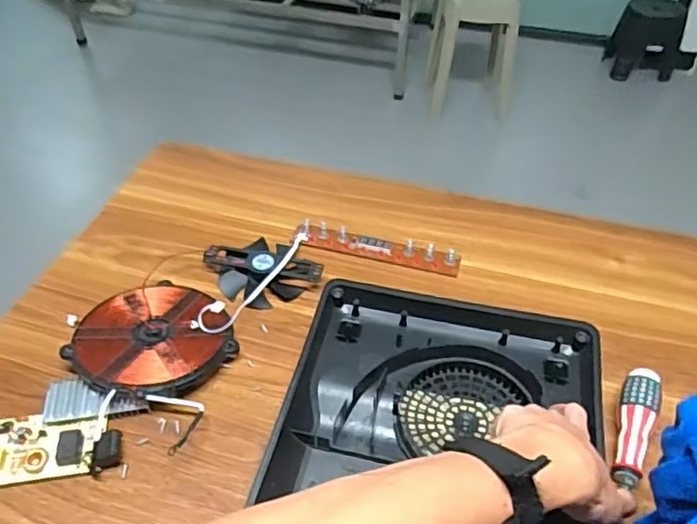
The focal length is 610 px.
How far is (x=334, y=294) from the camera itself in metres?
0.637

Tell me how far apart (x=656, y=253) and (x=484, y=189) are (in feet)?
5.848

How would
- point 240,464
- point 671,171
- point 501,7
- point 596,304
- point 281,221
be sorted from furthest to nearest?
point 671,171
point 501,7
point 281,221
point 596,304
point 240,464

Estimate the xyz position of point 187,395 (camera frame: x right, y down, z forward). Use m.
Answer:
(-0.161, 0.134, 0.596)

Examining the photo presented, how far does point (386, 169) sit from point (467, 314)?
6.610 ft

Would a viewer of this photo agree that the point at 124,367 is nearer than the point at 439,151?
Yes

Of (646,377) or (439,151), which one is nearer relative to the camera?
(646,377)

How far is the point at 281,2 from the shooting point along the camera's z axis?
2.623 meters

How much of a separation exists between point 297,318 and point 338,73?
7.017ft

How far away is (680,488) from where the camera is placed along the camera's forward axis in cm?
36.4

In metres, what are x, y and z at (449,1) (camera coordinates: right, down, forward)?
(0.345, -0.895, 2.127)

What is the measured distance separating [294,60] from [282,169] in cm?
200.4

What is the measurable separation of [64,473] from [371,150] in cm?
220.3

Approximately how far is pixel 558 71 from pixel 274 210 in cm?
217.0

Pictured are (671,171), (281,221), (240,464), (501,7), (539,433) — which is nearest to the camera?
(539,433)

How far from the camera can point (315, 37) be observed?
8.675 feet

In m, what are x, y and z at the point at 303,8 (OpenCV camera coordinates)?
(-0.192, -1.078, 2.616)

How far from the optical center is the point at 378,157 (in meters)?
2.598

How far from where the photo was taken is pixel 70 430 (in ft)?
1.849

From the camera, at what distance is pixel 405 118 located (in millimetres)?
2558

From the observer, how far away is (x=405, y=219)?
804 millimetres

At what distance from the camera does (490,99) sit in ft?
8.186

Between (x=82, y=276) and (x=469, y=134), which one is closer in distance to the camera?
(x=82, y=276)
